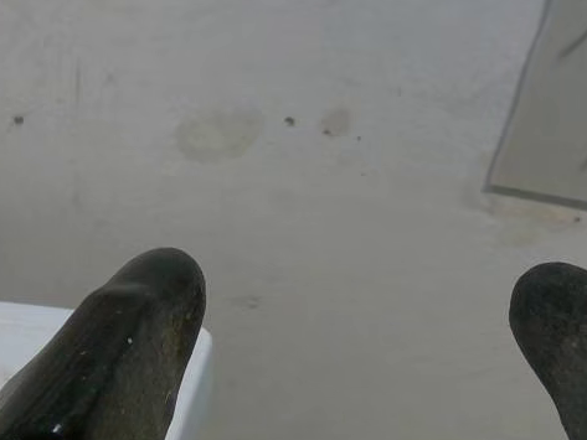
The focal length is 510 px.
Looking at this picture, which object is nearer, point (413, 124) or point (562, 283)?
point (562, 283)

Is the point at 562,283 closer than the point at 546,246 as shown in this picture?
Yes

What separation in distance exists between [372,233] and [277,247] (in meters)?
0.093

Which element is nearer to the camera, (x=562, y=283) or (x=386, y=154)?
(x=562, y=283)

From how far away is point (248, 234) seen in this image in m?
0.491

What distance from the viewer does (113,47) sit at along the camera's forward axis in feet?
1.444

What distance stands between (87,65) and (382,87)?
25.4cm

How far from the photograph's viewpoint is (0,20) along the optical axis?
17.36 inches

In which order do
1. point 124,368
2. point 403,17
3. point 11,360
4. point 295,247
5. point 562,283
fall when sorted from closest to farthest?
point 124,368 → point 562,283 → point 11,360 → point 403,17 → point 295,247

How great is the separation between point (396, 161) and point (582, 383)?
0.384 metres

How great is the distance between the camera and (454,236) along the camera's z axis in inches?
18.49

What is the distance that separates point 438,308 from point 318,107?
23.3cm

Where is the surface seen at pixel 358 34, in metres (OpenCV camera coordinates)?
(0.053, -0.153, 0.416)

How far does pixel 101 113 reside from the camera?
46.2cm

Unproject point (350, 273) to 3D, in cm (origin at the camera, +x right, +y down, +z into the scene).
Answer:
(5.7, 5.3, 49.5)

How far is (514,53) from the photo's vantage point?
0.407 m

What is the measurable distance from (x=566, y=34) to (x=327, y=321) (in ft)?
1.112

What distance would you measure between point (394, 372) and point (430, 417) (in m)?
0.076

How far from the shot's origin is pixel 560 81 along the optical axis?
408 mm

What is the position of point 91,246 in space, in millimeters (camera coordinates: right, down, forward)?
(-200, 26, 511)

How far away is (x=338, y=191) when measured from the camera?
0.466m

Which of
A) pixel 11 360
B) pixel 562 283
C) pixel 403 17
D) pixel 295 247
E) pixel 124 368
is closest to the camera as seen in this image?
pixel 124 368

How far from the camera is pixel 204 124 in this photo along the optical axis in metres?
0.456
